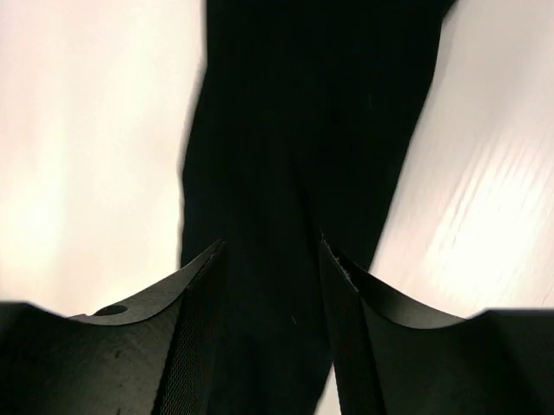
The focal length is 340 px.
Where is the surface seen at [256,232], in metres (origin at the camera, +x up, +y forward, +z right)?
(-0.017, 0.240, -0.014)

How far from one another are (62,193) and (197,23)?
0.648 feet

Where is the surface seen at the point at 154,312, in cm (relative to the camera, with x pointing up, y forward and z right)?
(-2.3, 7.4, -2.6)

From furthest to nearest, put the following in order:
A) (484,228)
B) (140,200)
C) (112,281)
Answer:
(112,281), (140,200), (484,228)

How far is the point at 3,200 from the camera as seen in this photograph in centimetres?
33.6

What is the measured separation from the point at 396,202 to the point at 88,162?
24.9 cm

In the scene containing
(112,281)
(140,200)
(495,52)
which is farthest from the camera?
(112,281)

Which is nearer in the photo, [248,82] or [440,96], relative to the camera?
[440,96]

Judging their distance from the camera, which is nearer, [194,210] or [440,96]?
[440,96]

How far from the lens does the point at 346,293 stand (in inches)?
3.65

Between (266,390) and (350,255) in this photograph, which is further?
(266,390)

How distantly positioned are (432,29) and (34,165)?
0.337 metres

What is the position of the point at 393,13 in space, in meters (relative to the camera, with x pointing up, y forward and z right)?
(0.102, 0.177, 0.062)

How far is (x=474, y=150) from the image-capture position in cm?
19.0

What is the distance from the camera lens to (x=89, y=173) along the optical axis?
29.0cm

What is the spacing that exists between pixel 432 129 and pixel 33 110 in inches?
12.58

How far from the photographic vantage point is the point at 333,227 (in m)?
0.222

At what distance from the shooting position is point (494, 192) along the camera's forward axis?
0.631ft

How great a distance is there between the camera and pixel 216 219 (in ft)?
0.814

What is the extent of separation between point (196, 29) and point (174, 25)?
1.8 centimetres

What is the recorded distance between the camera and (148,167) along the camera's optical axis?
26.7 cm

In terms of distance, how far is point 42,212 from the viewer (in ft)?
1.057

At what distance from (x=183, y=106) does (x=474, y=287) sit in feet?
0.750
